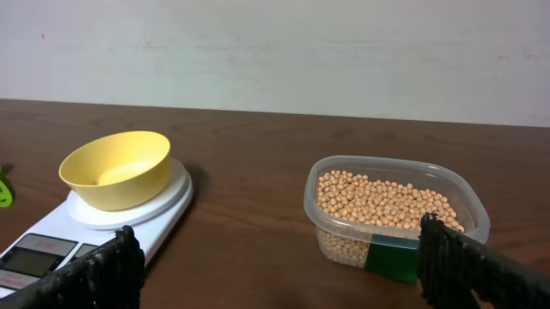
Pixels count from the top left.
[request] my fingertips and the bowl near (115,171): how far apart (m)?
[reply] I estimate 0.341m.
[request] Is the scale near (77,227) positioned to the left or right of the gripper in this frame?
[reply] Left, judging by the image.
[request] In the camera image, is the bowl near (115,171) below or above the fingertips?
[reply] In the camera image, the bowl near (115,171) is above the fingertips.
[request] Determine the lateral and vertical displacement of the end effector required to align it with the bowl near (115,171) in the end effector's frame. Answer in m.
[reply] The gripper should go 0.208m left and 0.102m down.
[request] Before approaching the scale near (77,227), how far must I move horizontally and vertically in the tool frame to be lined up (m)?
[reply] Move the gripper 0.218m left and 0.133m down.
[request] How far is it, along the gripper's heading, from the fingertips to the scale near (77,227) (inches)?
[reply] About 6.8in, forward only.
